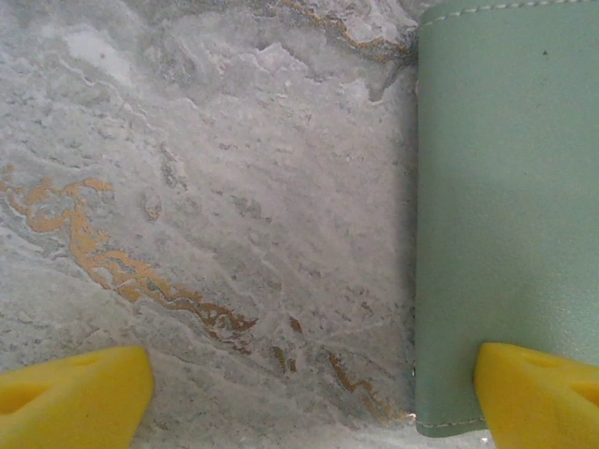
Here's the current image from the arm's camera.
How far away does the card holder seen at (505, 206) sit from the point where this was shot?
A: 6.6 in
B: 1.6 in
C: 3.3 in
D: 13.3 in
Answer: C
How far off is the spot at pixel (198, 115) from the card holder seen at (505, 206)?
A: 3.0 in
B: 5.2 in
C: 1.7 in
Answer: A
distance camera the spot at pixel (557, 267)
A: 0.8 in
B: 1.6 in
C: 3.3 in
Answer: C
